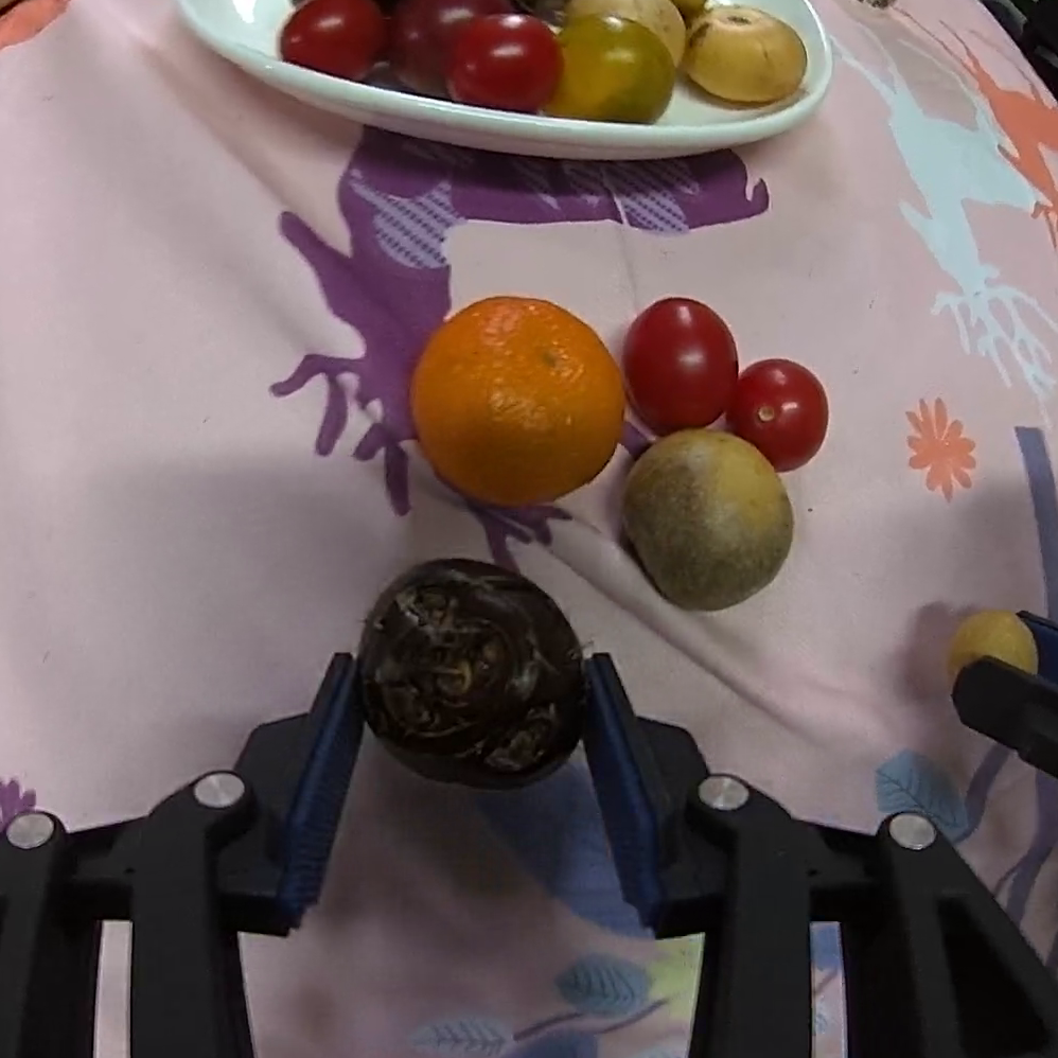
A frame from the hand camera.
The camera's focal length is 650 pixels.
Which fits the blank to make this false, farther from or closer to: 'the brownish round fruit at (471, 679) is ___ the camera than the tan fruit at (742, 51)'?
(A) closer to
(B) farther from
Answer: B
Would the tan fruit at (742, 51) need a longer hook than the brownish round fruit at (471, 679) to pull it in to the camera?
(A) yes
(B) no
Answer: A
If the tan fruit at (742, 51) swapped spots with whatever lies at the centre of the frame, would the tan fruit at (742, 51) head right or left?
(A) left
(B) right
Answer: A
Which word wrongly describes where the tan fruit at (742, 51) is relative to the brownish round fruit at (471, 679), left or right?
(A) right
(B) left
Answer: B
